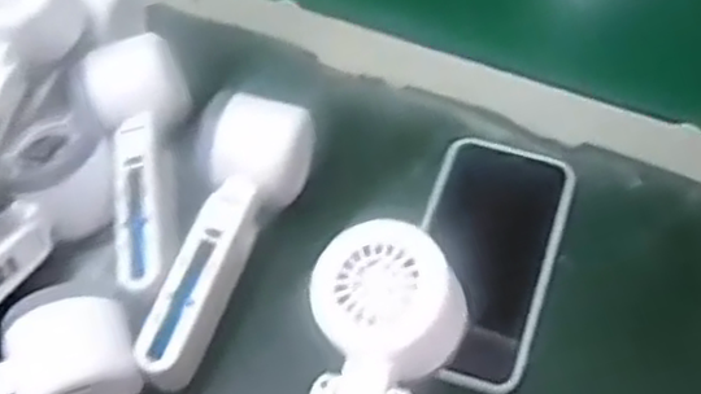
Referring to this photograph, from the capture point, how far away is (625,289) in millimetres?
468

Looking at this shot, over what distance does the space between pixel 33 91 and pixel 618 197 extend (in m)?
0.341

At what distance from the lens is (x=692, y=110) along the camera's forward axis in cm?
87.5

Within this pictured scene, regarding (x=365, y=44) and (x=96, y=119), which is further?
(x=365, y=44)

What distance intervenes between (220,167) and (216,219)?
3.2cm

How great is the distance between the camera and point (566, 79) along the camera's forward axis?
93.2 cm

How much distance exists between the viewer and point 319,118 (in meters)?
0.533

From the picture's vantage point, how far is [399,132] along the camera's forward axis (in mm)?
523

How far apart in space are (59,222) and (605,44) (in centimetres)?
61.0

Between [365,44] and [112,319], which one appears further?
[365,44]

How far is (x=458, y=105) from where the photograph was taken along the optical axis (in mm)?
524

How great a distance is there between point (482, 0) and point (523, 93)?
0.421m

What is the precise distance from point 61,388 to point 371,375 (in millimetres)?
166

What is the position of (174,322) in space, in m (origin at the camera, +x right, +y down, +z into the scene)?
(-0.086, 0.061, 0.437)

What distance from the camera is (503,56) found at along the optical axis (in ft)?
3.139

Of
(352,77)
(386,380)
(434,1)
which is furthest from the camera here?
(434,1)

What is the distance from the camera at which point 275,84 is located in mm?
545

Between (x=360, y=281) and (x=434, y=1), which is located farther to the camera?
(x=434, y=1)

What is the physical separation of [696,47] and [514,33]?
191mm

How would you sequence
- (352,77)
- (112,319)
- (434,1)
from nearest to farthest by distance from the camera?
(112,319) < (352,77) < (434,1)

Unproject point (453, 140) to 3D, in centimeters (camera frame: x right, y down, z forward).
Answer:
(6.1, -3.3, 51.4)

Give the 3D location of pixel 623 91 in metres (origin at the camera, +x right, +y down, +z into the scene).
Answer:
(0.286, -0.111, 0.905)

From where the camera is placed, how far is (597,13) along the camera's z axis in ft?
2.863
